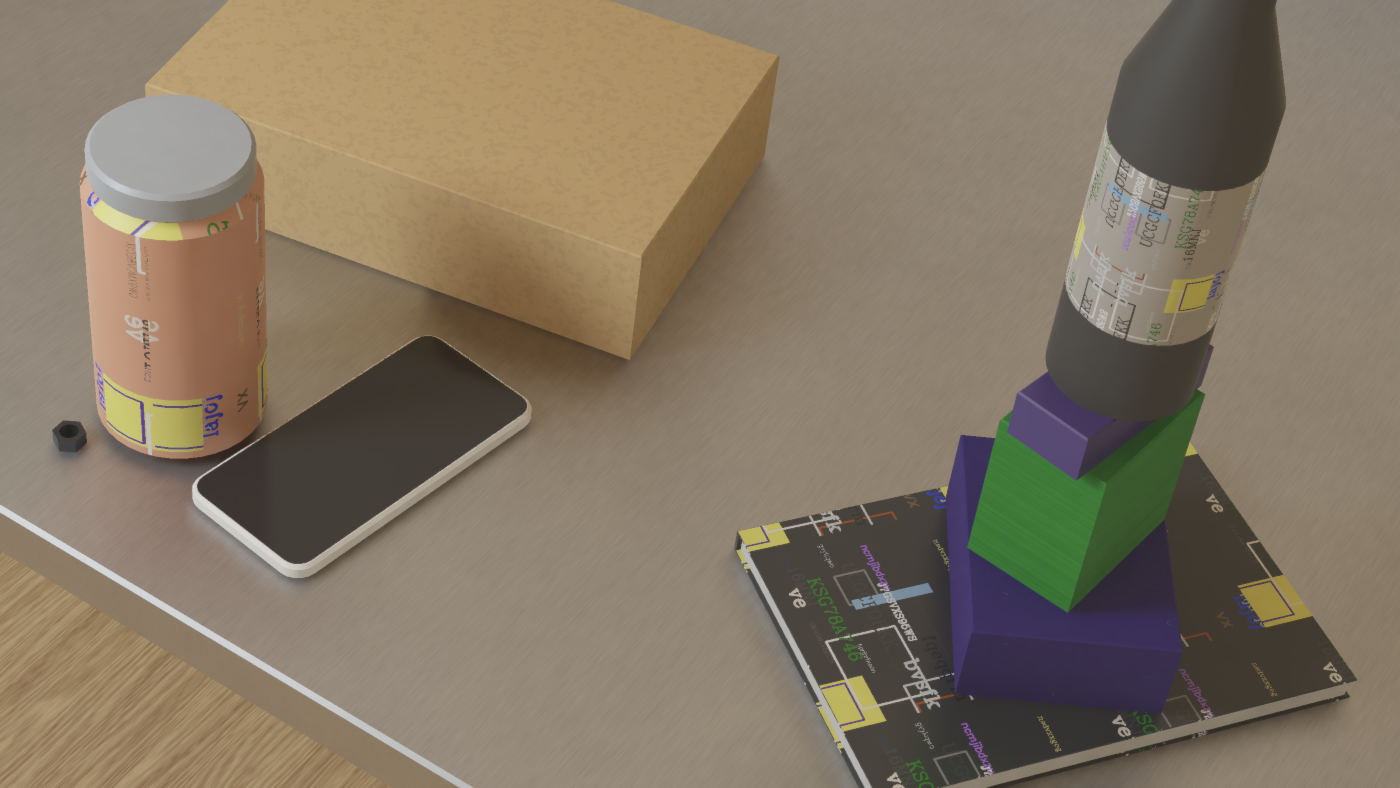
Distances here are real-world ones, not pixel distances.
point (929, 698) → point (490, 92) length: 37.8cm
the nut seen at (66, 431) depth (from camera): 115.2cm
d(point (460, 429), the box seen at (493, 144)): 14.6cm
real distance the nut seen at (66, 431) to the jar seen at (176, 275): 12.3cm
sensor-to-jar seen at (176, 275) distance: 107.0cm
the phone seen at (360, 455) distance from viewpoint: 115.2cm
camera depth of the box seen at (493, 144): 122.9cm
direct distance point (639, 647)–the phone seen at (360, 455): 15.6cm
